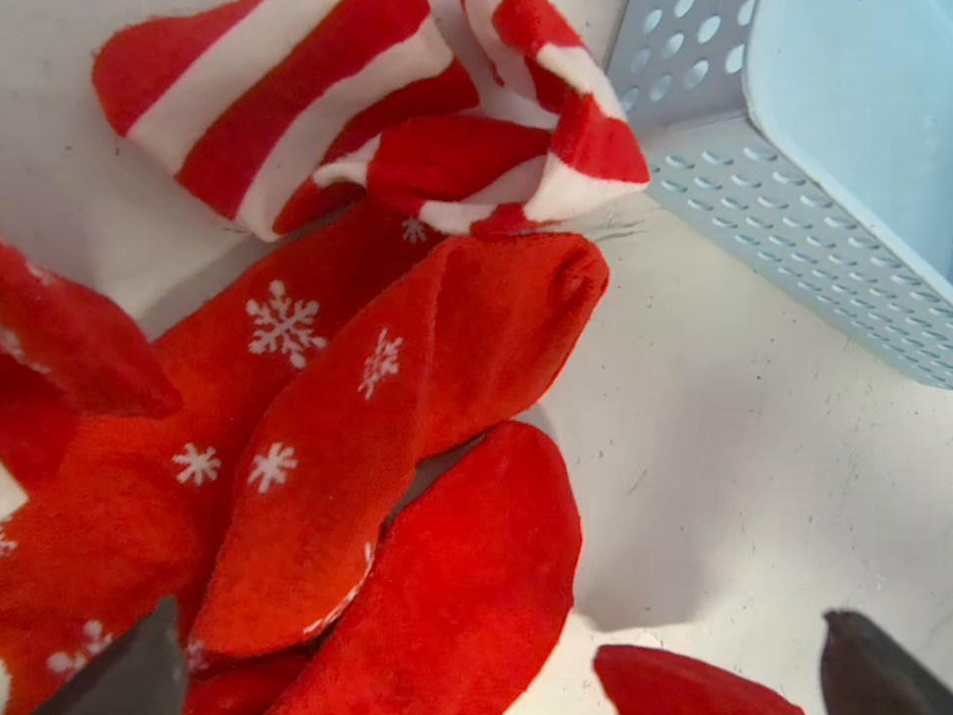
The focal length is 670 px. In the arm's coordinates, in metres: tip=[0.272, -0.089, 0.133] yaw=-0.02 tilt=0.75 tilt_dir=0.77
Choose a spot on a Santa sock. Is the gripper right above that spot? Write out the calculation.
Santa sock: at (305, 535)
Spot straight below the gripper: (359, 527)
Error right in the image ~ -0.010 m
Error up in the image ~ -0.001 m
Image right, in the arm's axes = (cos(yaw), sin(yaw)) = (cos(-0.02), sin(-0.02)) = (1.000, -0.020)
Image up, in the arm's axes = (-sin(yaw), cos(yaw)) = (0.020, 1.000)
Move = error right * image right + error up * image up = -0.010 * (1.000, -0.020) + (-0.001) * (0.020, 1.000) = (-0.010, -0.001) m
Target = tip + move = (0.272, -0.089) + (-0.010, -0.001) = (0.262, -0.090) m
Distance to move = sqrt((-0.010)**2 + (-0.001)**2) = 0.010 m
Lined up (within 0.02 m)? 0.010 < 0.02, so yes
